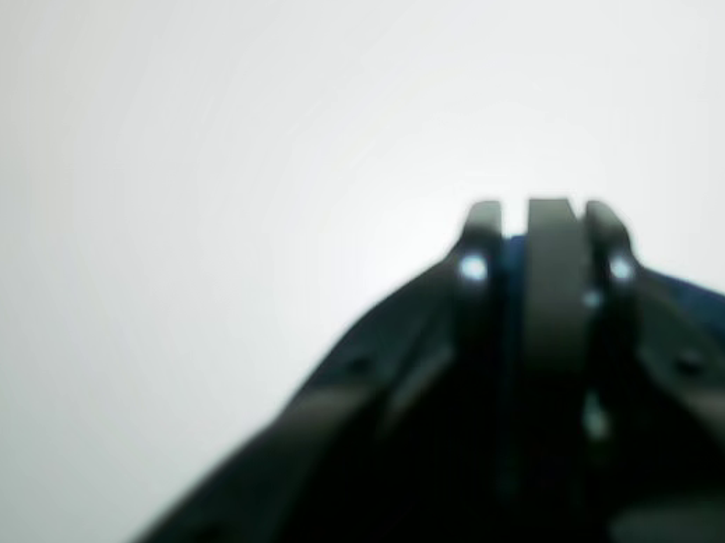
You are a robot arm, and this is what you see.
How far back from the lens is the surface at (292,292)?
Answer: 26.3 centimeters, roughly.
How much distance separates the camera from the surface at (393,240)?
Answer: Looks like 26.8 centimeters.
what is distance of the surface at (361,184) to the camera
Answer: I'd say 28.3 centimeters.
At what distance from the camera does the surface at (30,515) appear?
Answer: Its depth is about 23.6 centimeters.
Which is further off, the surface at (50,358) or the surface at (530,48)?
Answer: the surface at (530,48)
